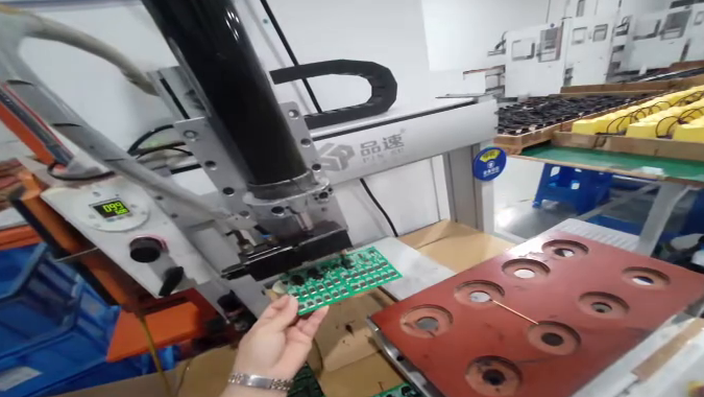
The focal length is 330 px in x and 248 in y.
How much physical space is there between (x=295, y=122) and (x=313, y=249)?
6.53 inches

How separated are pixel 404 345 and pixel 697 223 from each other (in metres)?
2.118

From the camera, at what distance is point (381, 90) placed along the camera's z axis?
537 mm

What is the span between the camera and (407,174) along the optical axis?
2.534ft

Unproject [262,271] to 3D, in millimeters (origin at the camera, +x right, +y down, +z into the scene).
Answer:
(-91, 100, 335)

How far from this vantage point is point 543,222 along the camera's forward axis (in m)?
2.014

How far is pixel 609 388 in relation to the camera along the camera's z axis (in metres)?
0.264

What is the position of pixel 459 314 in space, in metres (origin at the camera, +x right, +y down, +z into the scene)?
(0.121, 0.173, 0.334)

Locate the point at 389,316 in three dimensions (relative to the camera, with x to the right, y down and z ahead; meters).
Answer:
(0.044, 0.184, 0.359)

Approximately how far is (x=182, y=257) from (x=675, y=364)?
24.79 inches

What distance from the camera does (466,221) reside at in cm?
72.1

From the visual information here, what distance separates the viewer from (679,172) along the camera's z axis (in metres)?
0.800

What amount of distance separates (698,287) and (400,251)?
1.471ft

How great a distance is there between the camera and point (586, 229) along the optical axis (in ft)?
4.479

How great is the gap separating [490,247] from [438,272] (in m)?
0.151

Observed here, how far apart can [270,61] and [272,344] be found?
1.719 ft

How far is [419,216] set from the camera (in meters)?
0.821

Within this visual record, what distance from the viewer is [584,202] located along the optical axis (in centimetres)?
197.1
